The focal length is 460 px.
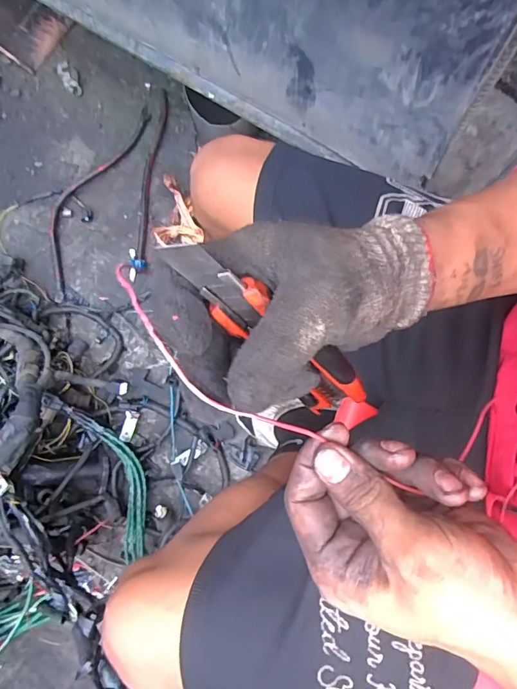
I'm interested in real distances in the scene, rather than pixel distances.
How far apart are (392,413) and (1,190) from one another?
0.888 m

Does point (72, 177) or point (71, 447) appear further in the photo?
point (72, 177)

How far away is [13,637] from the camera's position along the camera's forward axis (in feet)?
2.569

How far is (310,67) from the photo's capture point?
596 millimetres

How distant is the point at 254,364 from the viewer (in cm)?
20.2

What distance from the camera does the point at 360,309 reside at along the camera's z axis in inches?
8.62

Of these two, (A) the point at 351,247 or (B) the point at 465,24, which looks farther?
(B) the point at 465,24

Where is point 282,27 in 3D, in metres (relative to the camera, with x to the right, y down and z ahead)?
(0.029, -0.385, 0.561)

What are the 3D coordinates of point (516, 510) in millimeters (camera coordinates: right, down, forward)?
(196, 126, 350)

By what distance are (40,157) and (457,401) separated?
92.6 cm

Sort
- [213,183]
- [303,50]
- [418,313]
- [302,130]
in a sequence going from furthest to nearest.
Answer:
1. [302,130]
2. [303,50]
3. [213,183]
4. [418,313]

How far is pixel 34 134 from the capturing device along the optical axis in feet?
3.080

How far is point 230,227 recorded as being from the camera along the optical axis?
45.3cm

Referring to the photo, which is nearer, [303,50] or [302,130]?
[303,50]

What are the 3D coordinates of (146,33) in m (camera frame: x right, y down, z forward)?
(-0.164, -0.459, 0.680)

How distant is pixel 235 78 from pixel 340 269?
577 millimetres

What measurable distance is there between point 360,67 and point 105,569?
878mm

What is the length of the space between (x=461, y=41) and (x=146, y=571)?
1.939ft

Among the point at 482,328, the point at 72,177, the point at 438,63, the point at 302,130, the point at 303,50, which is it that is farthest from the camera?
the point at 72,177

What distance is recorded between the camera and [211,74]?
27.19 inches

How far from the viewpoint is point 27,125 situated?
940 millimetres

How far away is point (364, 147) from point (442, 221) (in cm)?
46.2

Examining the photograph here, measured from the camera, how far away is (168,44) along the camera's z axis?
68.0 centimetres
